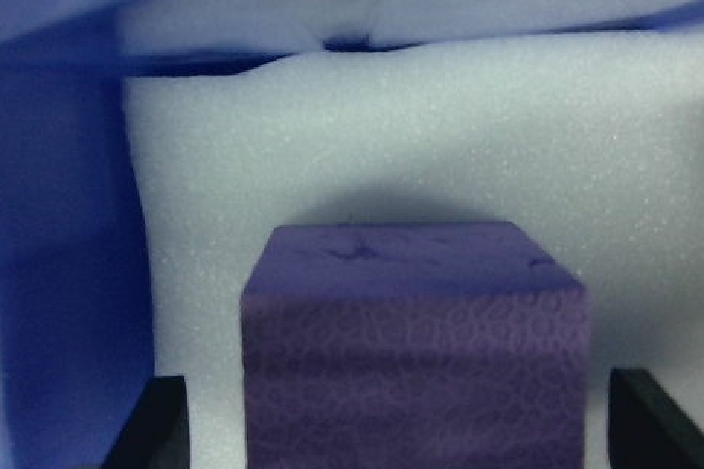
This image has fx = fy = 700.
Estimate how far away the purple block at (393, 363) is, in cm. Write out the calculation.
Physical size ≈ 6.1 cm
Edge pixels: (244, 363), (585, 363)
Apparent size = 585 - 244 = 341 px
Depth = focal length * physical size / apparent size = 700 * 6.1 / 341 = 12.5 cm
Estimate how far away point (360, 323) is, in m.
0.126
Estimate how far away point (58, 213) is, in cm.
15.9
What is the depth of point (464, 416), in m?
0.126
